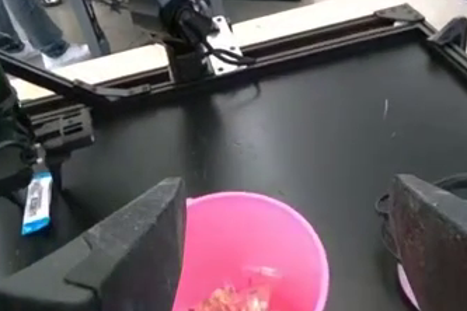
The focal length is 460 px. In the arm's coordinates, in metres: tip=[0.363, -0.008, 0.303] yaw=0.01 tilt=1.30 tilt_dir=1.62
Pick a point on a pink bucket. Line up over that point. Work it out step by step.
Pink bucket: at (260, 241)
Spot straight below the gripper: below the picture
Gap right in the picture ~ -0.033 m
Gap up in the picture ~ 0.170 m
Picture right, in the arm's axes = (cos(yaw), sin(yaw)) = (cos(0.01), sin(0.01)) = (1.000, 0.010)
Picture up, in the arm's axes = (-sin(yaw), cos(yaw)) = (-0.010, 1.000)
Move = gap right * picture right + gap up * picture up = -0.033 * (1.000, 0.010) + 0.170 * (-0.010, 1.000) = (-0.035, 0.170) m
Target = tip + move = (0.363, -0.008) + (-0.035, 0.170) = (0.328, 0.162) m
Length of the move = sqrt((-0.035)**2 + 0.170**2) = 0.174 m
Lined up already (within 0.02 m)? 0.174 >= 0.02, so no
